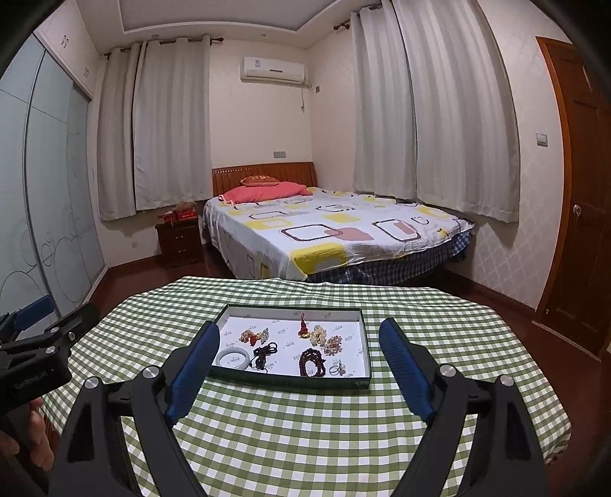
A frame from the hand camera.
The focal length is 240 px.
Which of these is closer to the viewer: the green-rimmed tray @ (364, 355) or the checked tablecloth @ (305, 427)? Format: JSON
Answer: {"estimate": "checked tablecloth"}
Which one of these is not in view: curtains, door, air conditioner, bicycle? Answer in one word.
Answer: Bicycle
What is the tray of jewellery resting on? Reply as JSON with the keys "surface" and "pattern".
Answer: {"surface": "cloth-covered table", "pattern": "green and white check"}
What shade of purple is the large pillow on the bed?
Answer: It's red, not purple.
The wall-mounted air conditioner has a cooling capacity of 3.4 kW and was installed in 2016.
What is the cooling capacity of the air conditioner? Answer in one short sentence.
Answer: The air conditioner's cooling capacity is 3.4 kW.
